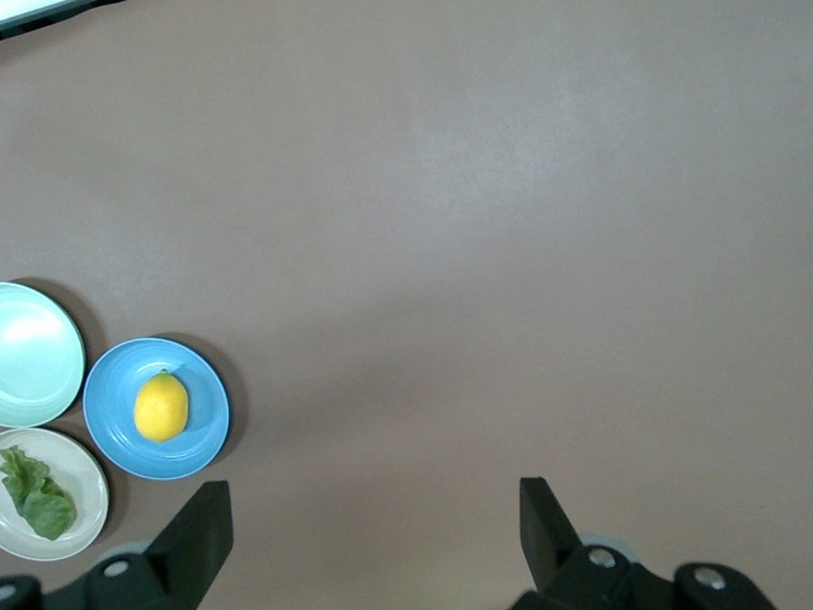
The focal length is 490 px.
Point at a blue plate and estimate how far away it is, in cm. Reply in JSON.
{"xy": [120, 374], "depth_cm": 66.7}
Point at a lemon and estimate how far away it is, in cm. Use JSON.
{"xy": [161, 400], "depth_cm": 61.8}
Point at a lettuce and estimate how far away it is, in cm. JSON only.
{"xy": [41, 501], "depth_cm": 68.3}
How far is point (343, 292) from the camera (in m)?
0.637
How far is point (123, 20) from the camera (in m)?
0.594
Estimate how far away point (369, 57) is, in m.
0.586
